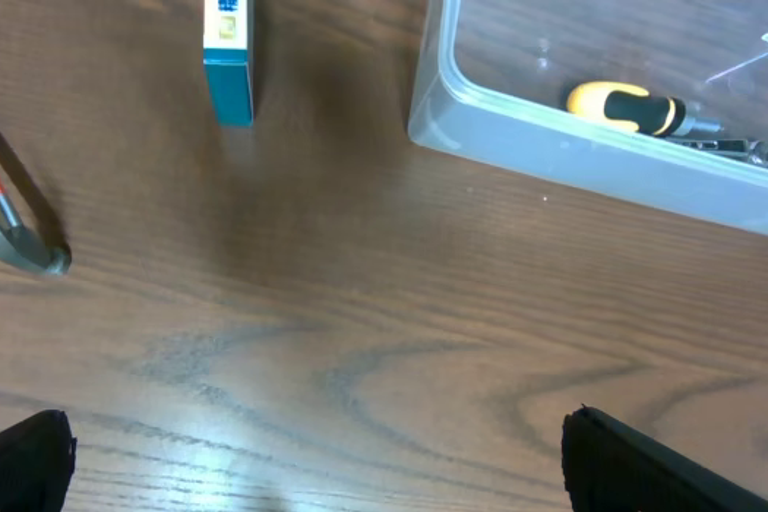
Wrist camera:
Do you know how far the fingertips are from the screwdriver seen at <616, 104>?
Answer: 29.8 centimeters
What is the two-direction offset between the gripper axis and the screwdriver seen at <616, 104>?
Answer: right 17.8 centimeters and up 3.2 centimeters
